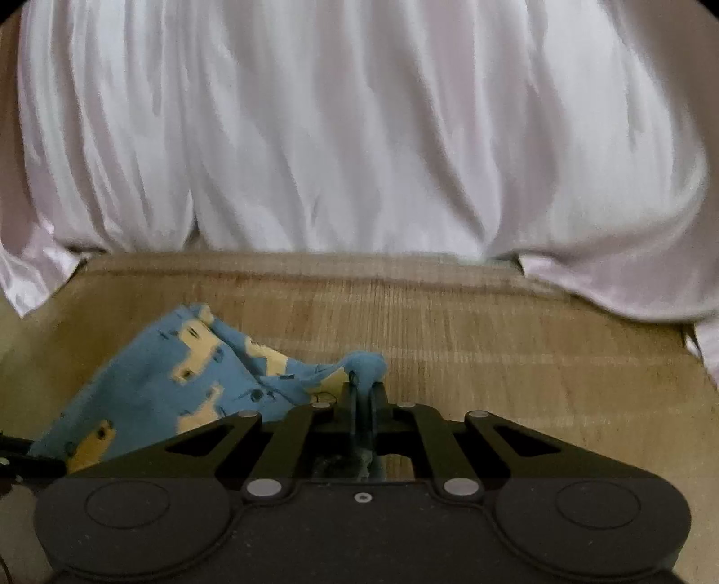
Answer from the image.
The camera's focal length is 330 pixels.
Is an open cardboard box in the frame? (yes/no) no
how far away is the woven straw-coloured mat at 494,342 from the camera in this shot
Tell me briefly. Its depth is about 28.0 cm.
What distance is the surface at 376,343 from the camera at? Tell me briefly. Roughly 27.7 cm from the viewpoint.
